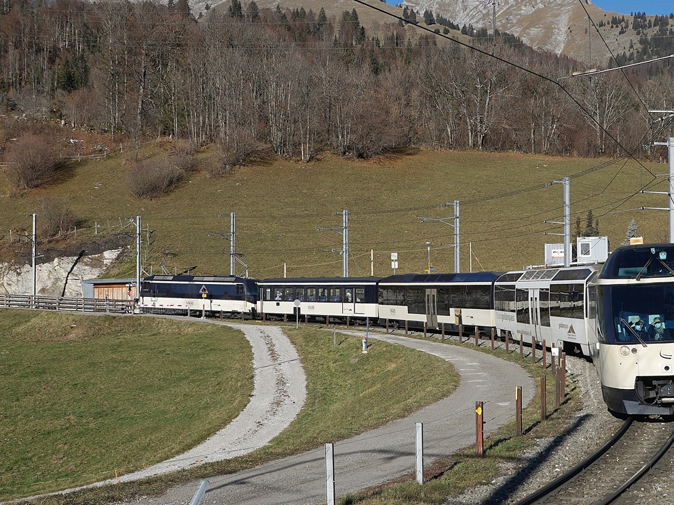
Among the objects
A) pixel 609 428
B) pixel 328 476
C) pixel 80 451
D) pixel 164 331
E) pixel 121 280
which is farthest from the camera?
pixel 121 280

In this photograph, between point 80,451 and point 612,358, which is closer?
point 612,358

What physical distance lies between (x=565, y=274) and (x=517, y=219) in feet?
174

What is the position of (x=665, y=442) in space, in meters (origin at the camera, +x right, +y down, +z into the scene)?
(6.39, 3.70, 14.21)

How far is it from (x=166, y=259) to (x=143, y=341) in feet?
89.3

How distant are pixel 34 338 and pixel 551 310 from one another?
3712 cm

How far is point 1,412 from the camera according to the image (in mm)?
30406

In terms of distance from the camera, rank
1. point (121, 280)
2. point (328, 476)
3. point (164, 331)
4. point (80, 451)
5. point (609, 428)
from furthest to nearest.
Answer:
point (121, 280)
point (164, 331)
point (80, 451)
point (609, 428)
point (328, 476)

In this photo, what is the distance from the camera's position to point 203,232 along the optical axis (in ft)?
262

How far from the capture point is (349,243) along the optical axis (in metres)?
75.2

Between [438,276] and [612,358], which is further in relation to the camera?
[438,276]

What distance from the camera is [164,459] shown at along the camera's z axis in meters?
21.6

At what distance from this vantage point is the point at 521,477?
12.3m

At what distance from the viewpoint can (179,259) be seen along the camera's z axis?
74.7 metres

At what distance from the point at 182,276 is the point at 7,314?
1386cm

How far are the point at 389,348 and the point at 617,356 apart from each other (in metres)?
21.1

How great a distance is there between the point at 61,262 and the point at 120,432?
172 feet

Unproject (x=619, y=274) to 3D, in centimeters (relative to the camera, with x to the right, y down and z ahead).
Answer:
(565, 45, 1464)

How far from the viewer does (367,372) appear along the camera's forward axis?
32.4 metres

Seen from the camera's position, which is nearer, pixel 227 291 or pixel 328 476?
pixel 328 476

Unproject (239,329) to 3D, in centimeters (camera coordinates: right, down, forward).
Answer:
(-659, 522, 5067)

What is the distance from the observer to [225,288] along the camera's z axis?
60.1 meters

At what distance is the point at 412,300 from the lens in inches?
1731
